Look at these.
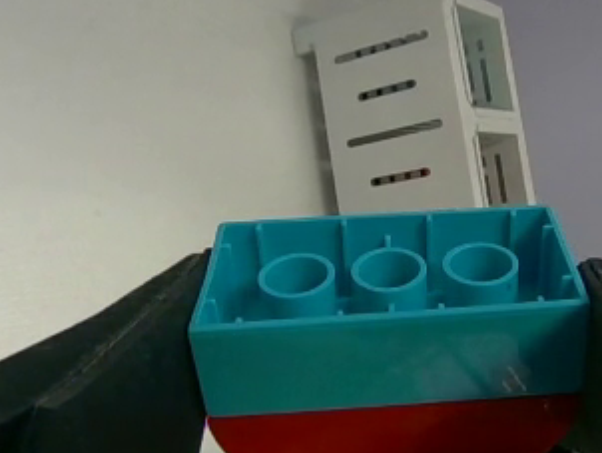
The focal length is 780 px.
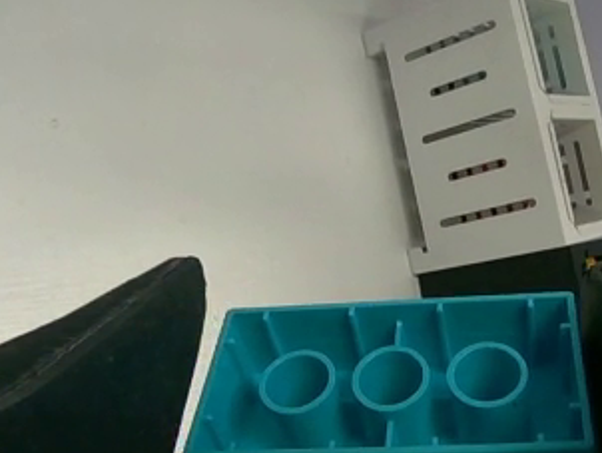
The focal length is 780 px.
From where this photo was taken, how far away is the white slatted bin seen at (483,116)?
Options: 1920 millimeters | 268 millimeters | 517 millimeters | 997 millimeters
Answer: 517 millimeters
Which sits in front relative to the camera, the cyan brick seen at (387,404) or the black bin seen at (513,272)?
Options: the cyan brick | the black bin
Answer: the cyan brick
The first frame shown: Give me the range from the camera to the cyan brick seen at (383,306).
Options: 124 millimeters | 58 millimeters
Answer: 124 millimeters
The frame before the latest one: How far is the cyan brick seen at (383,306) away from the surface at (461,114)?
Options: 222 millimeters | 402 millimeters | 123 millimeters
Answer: 402 millimeters
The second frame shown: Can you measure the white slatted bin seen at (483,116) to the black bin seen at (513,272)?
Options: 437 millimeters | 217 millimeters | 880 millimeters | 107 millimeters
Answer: 107 millimeters
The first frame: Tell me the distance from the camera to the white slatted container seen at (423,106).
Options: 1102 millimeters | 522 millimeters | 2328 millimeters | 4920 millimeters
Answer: 522 millimeters
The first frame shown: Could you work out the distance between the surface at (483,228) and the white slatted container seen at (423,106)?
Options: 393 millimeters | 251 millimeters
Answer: 393 millimeters
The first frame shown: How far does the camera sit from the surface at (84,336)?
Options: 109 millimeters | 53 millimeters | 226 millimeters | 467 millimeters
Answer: 109 millimeters
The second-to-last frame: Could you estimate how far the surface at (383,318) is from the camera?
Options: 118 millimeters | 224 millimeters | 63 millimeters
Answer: 118 millimeters
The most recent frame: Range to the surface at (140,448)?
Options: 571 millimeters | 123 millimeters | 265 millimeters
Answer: 123 millimeters
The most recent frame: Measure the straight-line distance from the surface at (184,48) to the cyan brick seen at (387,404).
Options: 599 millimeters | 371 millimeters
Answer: 371 millimeters
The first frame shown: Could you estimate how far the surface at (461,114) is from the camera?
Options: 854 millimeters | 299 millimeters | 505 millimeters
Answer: 505 millimeters
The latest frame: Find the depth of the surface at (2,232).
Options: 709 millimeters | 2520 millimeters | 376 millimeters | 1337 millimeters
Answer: 376 millimeters
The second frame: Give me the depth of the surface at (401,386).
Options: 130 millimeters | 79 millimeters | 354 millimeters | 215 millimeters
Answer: 130 millimeters
